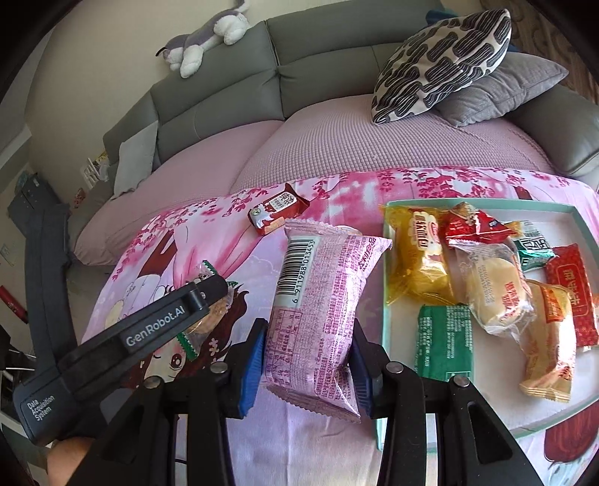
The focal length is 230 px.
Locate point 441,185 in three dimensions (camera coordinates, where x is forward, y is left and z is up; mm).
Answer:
(255, -184, 106)

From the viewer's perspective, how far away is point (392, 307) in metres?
0.189

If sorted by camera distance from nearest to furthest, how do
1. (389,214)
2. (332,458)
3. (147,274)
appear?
(332,458), (389,214), (147,274)

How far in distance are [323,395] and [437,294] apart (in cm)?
12.2

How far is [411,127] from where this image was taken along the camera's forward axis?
0.355 metres

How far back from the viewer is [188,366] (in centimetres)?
21.5

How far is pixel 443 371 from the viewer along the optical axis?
4.76 inches

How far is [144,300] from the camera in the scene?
29.1cm

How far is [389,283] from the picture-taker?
6.88 inches

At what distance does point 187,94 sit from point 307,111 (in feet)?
2.255

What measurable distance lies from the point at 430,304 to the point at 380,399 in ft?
0.400

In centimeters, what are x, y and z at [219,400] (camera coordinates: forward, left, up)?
(6.4, 2.8, -4.6)

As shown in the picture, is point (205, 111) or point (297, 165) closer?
point (297, 165)

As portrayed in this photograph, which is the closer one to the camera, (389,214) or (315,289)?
(315,289)

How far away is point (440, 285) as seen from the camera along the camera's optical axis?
15.6cm

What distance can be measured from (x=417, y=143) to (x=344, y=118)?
220 millimetres

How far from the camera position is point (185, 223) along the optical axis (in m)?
0.397

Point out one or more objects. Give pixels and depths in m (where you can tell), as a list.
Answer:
- pink snack pack (321,299): 0.103 m
- plush toy (206,37)
- black-and-white patterned pillow (442,56)
- yellow pack (419,254): 0.158 m
- grey pillow (498,89)
- green pack (443,340): 0.133 m
